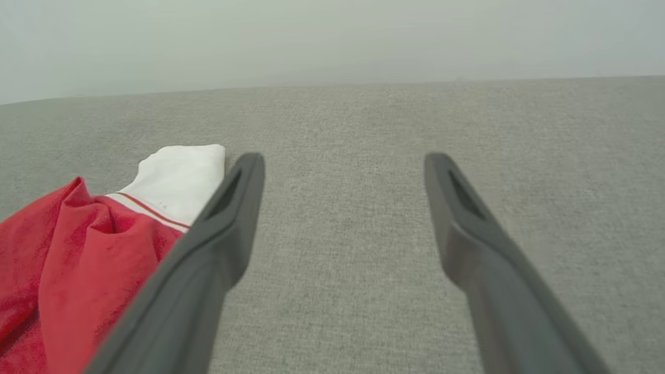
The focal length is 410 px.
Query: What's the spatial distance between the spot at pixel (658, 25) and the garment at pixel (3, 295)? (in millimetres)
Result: 749
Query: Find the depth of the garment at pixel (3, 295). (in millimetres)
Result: 246
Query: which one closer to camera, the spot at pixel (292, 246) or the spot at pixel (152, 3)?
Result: spot at pixel (292, 246)
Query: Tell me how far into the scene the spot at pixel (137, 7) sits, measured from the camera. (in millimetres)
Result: 649
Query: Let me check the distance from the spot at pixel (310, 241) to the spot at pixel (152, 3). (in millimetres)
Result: 572
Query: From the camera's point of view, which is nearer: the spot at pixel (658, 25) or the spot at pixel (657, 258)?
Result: spot at pixel (657, 258)
